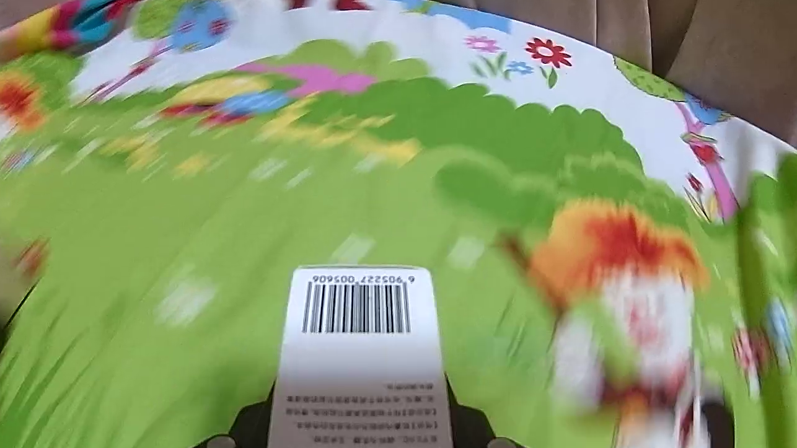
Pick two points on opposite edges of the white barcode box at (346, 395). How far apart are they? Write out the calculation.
Actual size ≈ 4.0 cm
Endpoints: (273, 395), (447, 395)
Size in pixels = 447 − 273 = 174 px
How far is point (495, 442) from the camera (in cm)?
7.7
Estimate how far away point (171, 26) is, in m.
0.369
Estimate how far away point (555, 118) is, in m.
0.245
